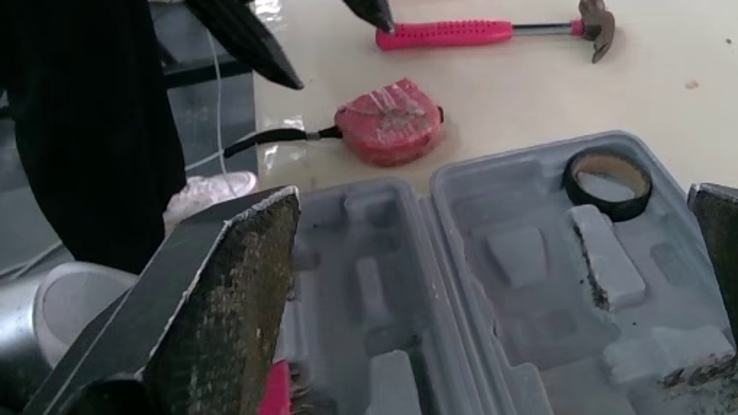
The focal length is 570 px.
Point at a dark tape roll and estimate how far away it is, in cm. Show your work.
Position in the image: (593, 161)
Endpoints: (567, 165), (647, 201)
Size in pixels = √((647 - 567)² + (201 - 165)²) = 88 px
Real size ≈ 4.3 cm
Depth = focal length · real size / size in pixels = 570 · 4.3 / 88 = 27.9 cm
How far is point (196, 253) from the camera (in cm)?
6.7
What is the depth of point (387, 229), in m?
0.277
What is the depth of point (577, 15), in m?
0.446
